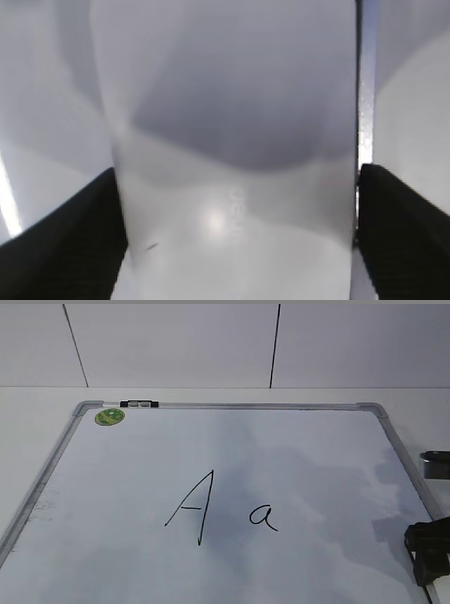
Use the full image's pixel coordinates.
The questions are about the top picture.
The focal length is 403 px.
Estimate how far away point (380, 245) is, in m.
0.103
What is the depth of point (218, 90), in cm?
9.8
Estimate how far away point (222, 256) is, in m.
0.112
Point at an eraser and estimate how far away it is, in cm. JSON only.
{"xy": [229, 130], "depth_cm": 10.1}
